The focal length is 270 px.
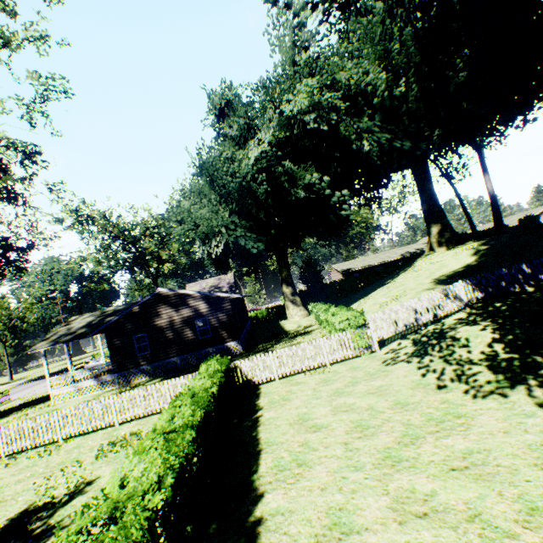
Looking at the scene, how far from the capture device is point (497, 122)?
79.0 ft

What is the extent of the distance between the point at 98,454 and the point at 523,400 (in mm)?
13283

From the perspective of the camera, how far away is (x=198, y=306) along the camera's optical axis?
72.7 feet

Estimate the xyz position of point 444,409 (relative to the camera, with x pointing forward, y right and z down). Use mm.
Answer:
(7078, 4501, 3594)

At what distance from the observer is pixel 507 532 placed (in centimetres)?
379

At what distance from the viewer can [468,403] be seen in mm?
7055

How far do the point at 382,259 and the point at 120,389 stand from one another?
53558mm

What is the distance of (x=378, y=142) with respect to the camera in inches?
1031

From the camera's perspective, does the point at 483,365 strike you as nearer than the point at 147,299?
Yes

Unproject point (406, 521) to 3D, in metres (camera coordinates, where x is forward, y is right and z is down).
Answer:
(4.33, 2.16, 3.99)

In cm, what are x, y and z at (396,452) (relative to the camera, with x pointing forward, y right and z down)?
(595, 274, 397)

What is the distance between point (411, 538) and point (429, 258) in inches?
1093

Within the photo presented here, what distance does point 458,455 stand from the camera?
17.8ft

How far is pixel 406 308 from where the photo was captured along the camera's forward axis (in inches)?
524

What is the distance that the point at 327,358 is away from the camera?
12945 millimetres

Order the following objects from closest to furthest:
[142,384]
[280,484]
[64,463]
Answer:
[280,484] < [64,463] < [142,384]

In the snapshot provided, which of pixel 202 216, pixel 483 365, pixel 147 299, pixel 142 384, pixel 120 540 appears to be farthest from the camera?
pixel 202 216

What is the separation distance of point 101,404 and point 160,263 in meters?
31.0

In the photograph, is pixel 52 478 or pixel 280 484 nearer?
pixel 280 484

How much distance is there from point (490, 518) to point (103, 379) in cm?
2452

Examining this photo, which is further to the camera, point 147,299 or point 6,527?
point 147,299

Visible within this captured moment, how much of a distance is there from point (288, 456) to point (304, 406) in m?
2.65

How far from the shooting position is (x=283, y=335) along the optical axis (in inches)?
979
